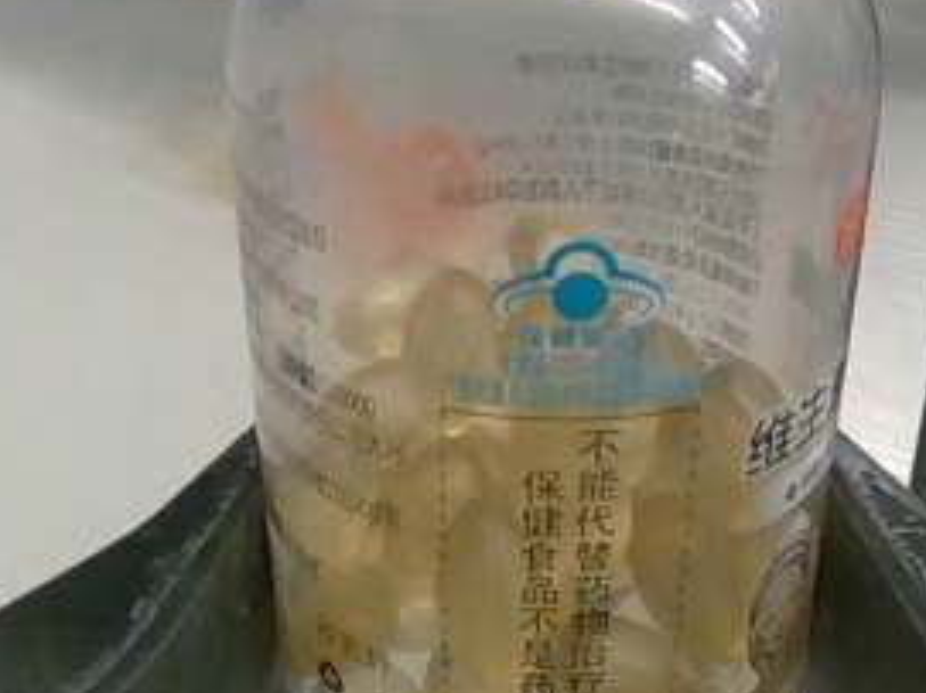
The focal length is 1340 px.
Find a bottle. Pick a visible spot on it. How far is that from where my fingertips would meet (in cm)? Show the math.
Where the fingertips would meet: pixel (558, 449), depth ~ 14.9 cm
Bottle: pixel (558, 83), depth ~ 9.1 cm
Ahead = object depth - fingertip depth = 9.1 - 14.9 = -5.8 cm
Right of the fingertips ~ 0.1 cm
Down from the fingertips ~ -3.2 cm
Total distance = sqrt(ahead**2 + right**2 + down**2) = sqrt((-5.8)**2 + 0.1**2 + (-3.2)**2) = 6.6 cm
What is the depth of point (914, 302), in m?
0.508
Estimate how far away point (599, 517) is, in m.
0.104
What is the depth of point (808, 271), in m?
0.104
